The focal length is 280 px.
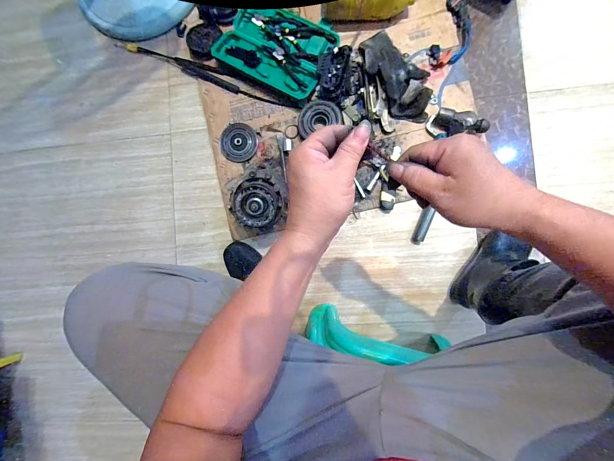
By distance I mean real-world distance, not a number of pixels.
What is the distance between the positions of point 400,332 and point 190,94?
88.2 cm

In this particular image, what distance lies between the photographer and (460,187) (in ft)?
0.787

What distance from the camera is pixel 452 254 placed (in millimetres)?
716

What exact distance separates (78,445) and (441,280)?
3.595 ft

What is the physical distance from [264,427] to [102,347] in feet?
0.682

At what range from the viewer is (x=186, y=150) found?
2.687 ft

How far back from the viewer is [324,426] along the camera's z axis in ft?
1.151

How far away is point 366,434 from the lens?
1.070 feet

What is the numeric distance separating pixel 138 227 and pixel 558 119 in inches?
46.01

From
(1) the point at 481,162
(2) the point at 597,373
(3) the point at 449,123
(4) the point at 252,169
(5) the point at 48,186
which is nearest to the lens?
(1) the point at 481,162

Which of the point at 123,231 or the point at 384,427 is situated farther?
the point at 123,231

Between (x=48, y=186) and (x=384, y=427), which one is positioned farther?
(x=48, y=186)

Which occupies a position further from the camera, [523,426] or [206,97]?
[206,97]

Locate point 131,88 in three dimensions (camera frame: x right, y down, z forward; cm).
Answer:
(-53.8, -43.4, 86.2)

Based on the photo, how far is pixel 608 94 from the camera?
0.672 meters

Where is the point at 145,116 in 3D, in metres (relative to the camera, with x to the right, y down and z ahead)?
(-0.481, -0.339, 0.838)

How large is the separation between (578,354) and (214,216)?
0.762 m

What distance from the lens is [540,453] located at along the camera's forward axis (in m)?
0.300

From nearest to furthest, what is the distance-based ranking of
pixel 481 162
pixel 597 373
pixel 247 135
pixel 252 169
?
1. pixel 481 162
2. pixel 597 373
3. pixel 252 169
4. pixel 247 135

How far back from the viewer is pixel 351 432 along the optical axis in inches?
13.20

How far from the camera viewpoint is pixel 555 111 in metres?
0.696

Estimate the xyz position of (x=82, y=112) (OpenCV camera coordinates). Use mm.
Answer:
(-696, -366, 872)

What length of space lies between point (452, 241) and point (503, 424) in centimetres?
46.5
